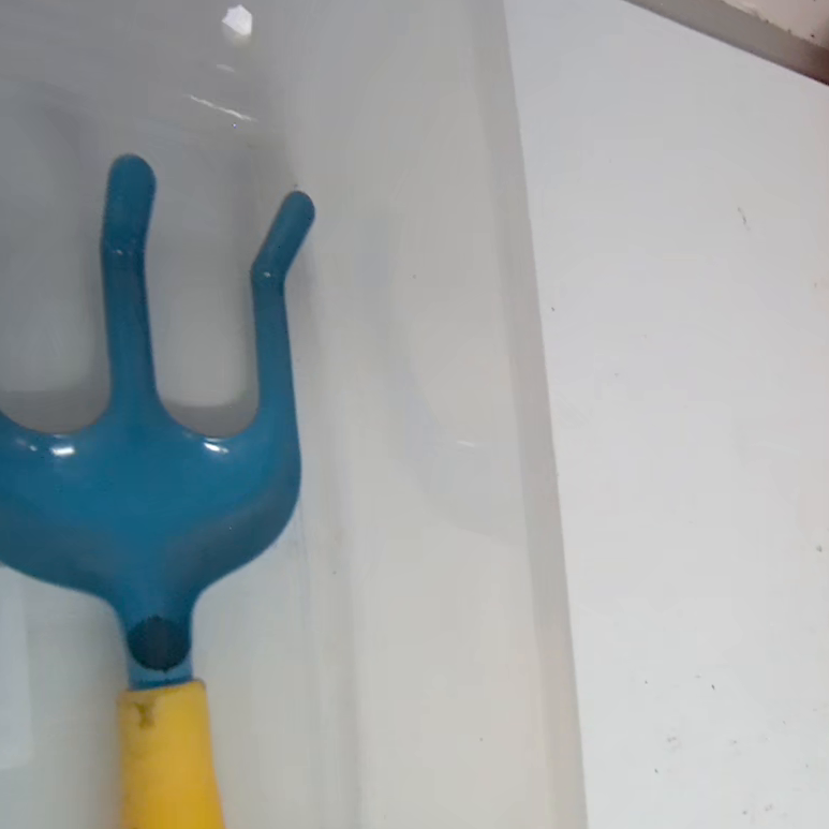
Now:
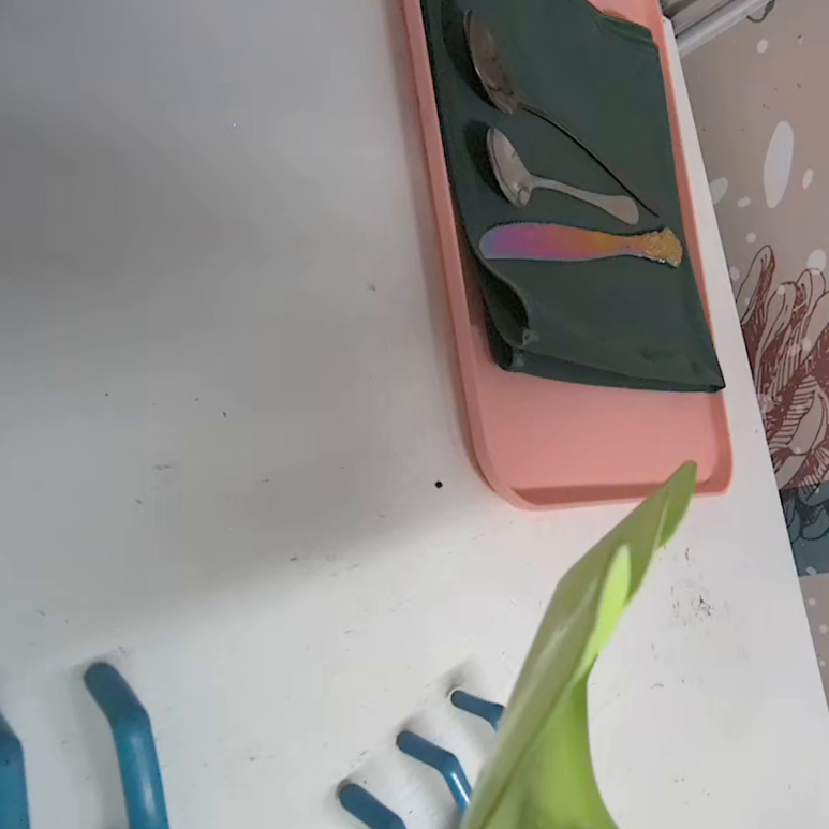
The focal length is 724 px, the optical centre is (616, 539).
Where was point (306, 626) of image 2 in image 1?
out of view
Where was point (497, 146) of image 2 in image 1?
out of view
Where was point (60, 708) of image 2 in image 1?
out of view
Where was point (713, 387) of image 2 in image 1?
out of view
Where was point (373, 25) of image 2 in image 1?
out of view
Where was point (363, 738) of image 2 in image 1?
out of view
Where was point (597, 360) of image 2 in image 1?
out of view
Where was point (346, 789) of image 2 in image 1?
out of view
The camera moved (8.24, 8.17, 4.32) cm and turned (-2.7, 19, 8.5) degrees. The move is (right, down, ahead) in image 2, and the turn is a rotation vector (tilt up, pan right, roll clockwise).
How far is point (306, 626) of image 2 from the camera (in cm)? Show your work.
Same point in image 1: out of view, so can't triangulate
Depth: about 25.9 cm
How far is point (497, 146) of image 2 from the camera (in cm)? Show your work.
Same point in image 1: out of view, so can't triangulate
Depth: about 36.6 cm
